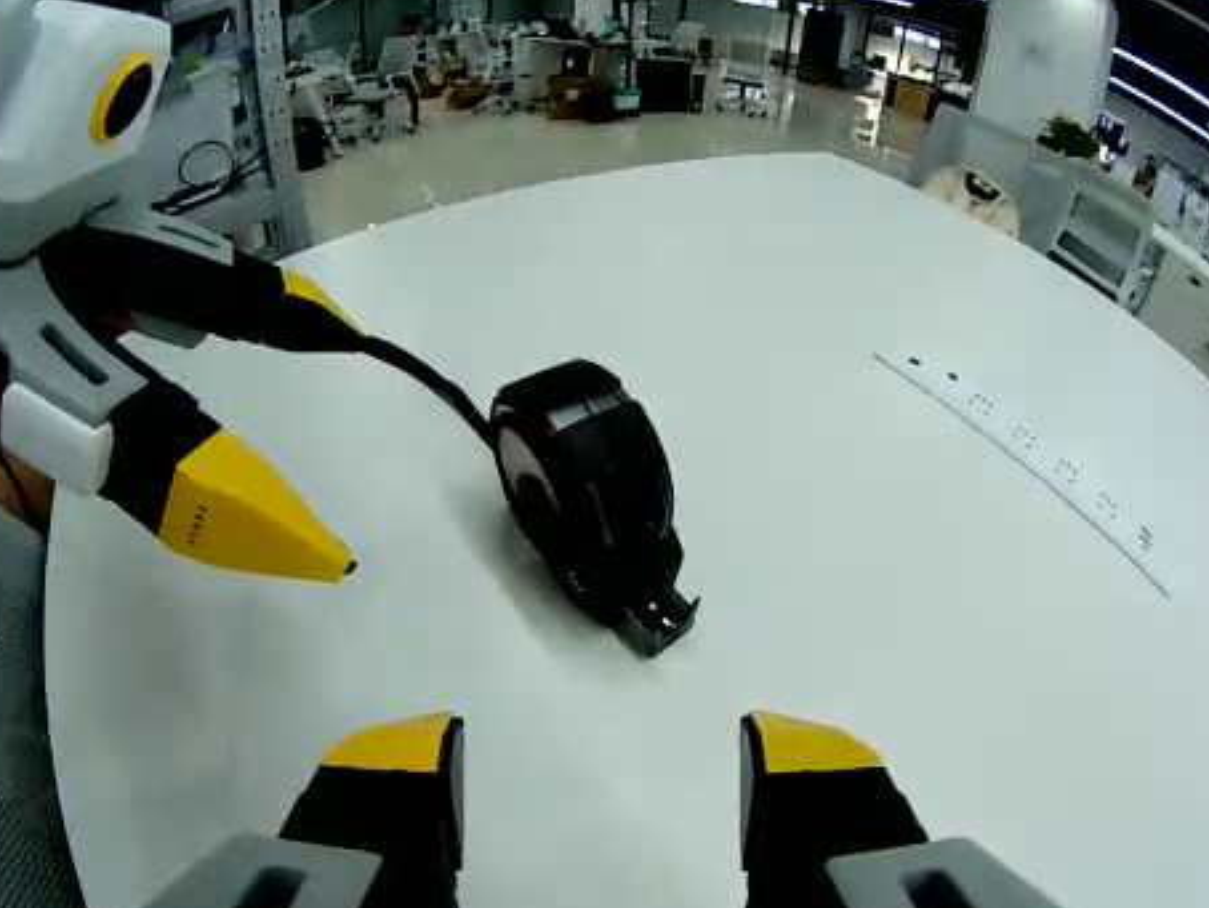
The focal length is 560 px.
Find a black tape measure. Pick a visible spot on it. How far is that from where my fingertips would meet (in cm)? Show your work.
Where the fingertips would meet: at (626, 712), depth ≈ 12.5 cm
Black tape measure: at (584, 469), depth ≈ 18.6 cm
Ahead = object depth - fingertip depth = 18.6 - 12.5 = 6.1 cm
Right of the fingertips ≈ -1.2 cm
Down from the fingertips ≈ -5.7 cm
Distance = √(ahead² + right² + down²) = √(6.1² + (-1.2)² + (-5.7)²) = 8.4 cm
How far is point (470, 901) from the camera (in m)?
0.141
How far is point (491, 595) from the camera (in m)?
0.232
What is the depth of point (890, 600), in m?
0.235
